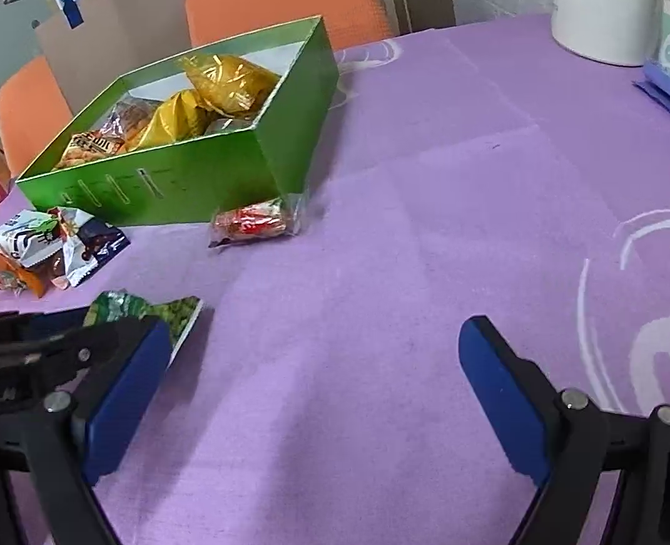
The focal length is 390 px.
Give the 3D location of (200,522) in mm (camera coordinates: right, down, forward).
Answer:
(-56, 114, 137)

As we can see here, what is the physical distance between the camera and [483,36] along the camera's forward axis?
1.144 ft

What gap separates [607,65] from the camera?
0.872 feet

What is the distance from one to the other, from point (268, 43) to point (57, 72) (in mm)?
691

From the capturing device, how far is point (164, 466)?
157 millimetres

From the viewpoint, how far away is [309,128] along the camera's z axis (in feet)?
0.89

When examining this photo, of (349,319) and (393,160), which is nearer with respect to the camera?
(349,319)

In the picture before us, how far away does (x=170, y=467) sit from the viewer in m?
0.16

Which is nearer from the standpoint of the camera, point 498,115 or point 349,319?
point 349,319

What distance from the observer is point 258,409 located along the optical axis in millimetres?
168

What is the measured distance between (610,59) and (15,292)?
61.4cm

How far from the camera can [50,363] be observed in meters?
0.10

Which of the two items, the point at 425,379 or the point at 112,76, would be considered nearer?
the point at 425,379

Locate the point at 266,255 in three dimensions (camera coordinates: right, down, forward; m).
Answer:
(-0.041, -0.010, 0.228)

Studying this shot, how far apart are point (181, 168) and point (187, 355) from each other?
0.11 meters

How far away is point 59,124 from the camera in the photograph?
750 mm

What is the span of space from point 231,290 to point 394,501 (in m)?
0.14

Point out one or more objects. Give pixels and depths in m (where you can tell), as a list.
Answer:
- green box (205, 178): 0.224 m
- red snack (255, 222): 0.221 m
- green packet (161, 313)
